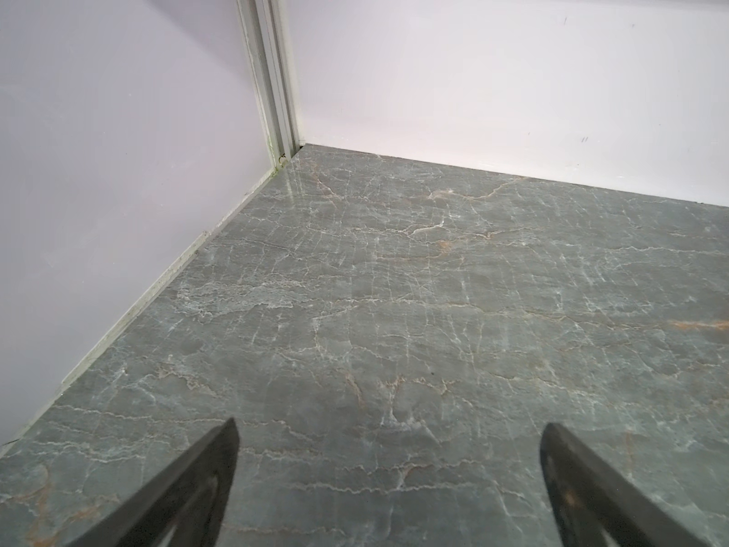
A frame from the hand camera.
is the surface at x=601, y=516 nearer to camera compared to the surface at x=28, y=19
Yes or no?
yes
Tell me how far it is between the surface at x=409, y=280 and the surface at x=473, y=447. I need it in inches. No need to be exact.
5
please estimate depth for the surface at x=125, y=343
I need it in inches. No need to be exact.
9
I'm trying to figure out if the surface at x=282, y=58 or the surface at x=600, y=476 is closer to the camera. Which?
surface at x=600, y=476
